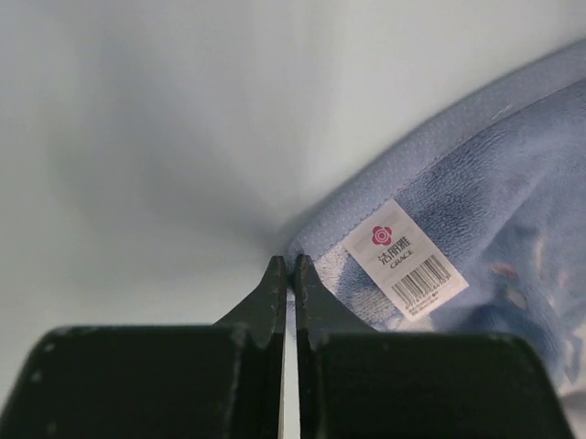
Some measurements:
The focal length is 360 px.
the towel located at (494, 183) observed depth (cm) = 16
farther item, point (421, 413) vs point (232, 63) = point (232, 63)
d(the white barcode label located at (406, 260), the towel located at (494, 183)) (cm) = 5
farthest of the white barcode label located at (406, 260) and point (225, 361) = white barcode label located at (406, 260)
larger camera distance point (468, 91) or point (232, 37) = point (468, 91)
